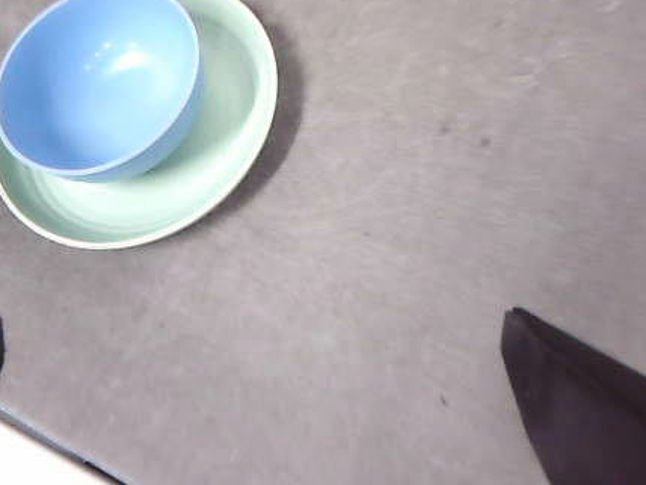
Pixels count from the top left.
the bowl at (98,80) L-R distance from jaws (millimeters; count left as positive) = 107
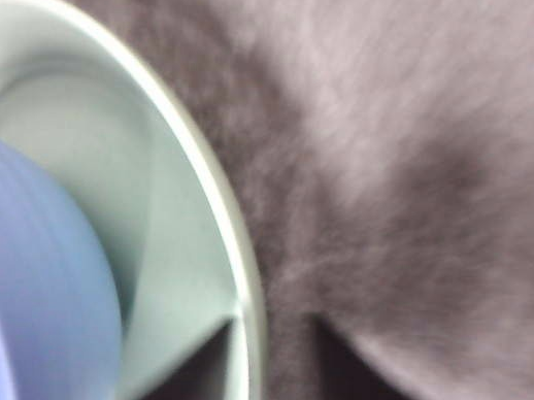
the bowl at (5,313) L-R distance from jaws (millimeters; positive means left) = 57
